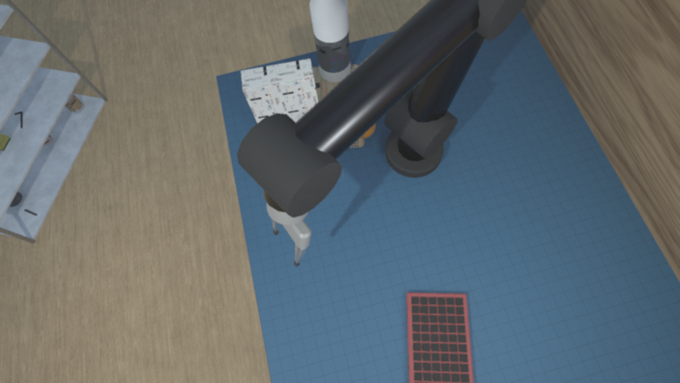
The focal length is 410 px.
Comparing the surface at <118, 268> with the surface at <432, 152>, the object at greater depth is the surface at <118, 268>.
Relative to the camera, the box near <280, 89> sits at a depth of 0.9 m.
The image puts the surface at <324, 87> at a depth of 1.1 m.
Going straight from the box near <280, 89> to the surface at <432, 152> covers 0.4 m.
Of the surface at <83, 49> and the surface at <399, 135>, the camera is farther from the surface at <83, 49>.
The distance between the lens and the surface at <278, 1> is 2.1 m.
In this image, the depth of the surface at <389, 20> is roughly 2.0 m.
